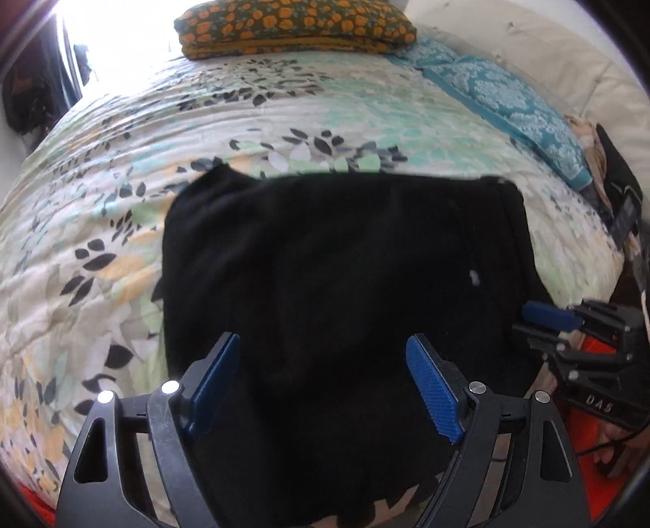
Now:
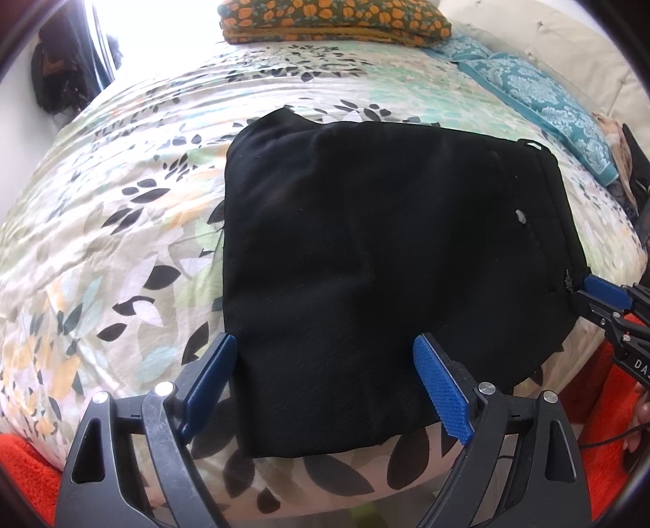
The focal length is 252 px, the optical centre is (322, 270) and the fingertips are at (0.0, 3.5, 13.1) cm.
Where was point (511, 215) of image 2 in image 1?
[465, 276]
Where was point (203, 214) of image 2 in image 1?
[147, 290]
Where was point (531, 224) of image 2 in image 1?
[487, 283]
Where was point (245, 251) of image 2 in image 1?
[185, 339]
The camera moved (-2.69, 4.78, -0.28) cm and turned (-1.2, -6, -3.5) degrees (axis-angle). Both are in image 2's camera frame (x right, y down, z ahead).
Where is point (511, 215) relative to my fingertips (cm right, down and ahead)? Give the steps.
Same point in image 1: (465, 276)
Lens distortion: too large to triangulate
Depth by eye ~ 15.1 cm
Right of the camera ~ 14.5 cm
Down from the camera ~ -4.2 cm
From the fingertips = (right, down, depth) - fingertips = (14.5, -4.2, 15.1) - (0.0, 3.5, 13.1) = (14.5, -7.7, 2.0) cm
If I closed now, would that point be between the fingertips? no
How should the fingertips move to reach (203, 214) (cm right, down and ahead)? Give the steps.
Same point in image 1: (147, 290)
Lens distortion: too large to triangulate
Depth by eye ~ 17.9 cm
Right of the camera ~ -9.4 cm
Down from the camera ~ -4.4 cm
From the fingertips = (right, down, depth) - fingertips = (-9.4, -4.4, 17.9) - (0.0, 3.5, 13.1) = (-9.4, -7.9, 4.8) cm
If I closed now, would that point be between the fingertips? no
